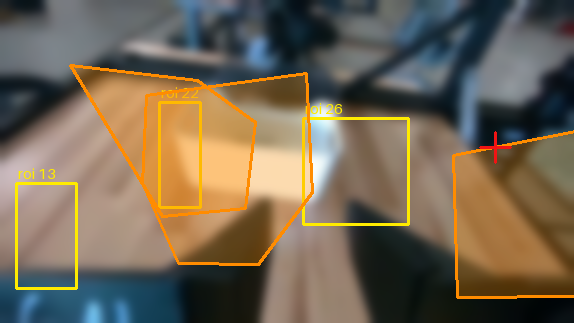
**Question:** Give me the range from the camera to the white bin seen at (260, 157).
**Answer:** 31.9 cm.

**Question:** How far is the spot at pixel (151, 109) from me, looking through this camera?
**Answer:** 50.2 cm.

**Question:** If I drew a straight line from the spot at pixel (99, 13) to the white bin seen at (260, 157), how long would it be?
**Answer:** 391.3 cm.

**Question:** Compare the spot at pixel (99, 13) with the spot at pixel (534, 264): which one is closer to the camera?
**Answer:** The spot at pixel (534, 264).

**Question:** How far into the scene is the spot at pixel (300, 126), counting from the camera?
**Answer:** 43.9 cm.

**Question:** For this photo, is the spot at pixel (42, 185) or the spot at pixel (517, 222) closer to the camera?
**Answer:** The spot at pixel (42, 185).

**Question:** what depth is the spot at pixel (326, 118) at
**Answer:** 41.2 cm.

